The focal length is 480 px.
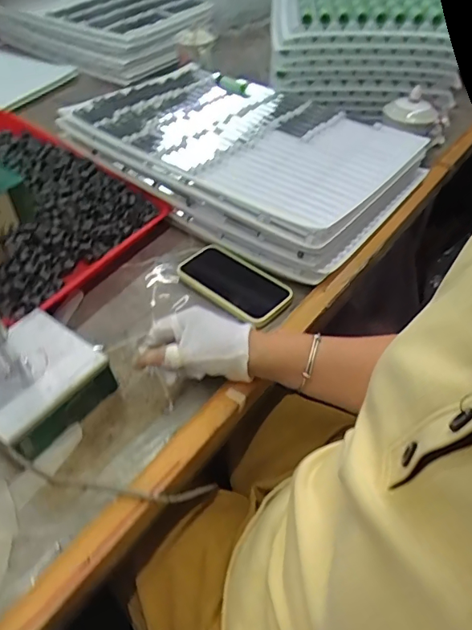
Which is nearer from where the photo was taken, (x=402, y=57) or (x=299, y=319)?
(x=299, y=319)

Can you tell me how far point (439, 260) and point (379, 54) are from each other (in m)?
0.51

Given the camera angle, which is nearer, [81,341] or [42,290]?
[81,341]

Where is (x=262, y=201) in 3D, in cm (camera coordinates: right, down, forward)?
(3.4, -14.9, 62.6)

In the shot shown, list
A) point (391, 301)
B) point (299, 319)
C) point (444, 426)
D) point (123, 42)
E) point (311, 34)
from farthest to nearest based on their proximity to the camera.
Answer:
point (123, 42) → point (391, 301) → point (311, 34) → point (299, 319) → point (444, 426)

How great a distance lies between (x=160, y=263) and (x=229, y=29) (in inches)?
38.38

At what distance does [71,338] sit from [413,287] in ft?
2.39

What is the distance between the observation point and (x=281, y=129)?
0.76 metres

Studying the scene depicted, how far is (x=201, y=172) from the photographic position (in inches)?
26.21

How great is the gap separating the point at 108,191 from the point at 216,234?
0.587 feet

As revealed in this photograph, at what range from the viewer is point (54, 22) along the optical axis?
3.716ft

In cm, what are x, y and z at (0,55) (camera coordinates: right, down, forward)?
(-59.3, -65.2, 120.1)

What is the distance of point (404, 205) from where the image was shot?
72.3 cm

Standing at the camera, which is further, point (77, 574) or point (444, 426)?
point (77, 574)

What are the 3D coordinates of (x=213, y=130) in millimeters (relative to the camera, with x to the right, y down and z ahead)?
(-35, -291, 753)

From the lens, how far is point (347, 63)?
0.81m

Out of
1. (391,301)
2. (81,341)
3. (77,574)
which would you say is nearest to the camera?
(77,574)

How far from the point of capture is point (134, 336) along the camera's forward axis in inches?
23.19

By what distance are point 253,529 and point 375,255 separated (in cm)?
39.1

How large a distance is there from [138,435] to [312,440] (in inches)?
7.74

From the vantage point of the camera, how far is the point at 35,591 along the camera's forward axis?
14.48 inches

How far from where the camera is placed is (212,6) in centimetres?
123.5

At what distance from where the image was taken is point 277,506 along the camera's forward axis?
0.43 m
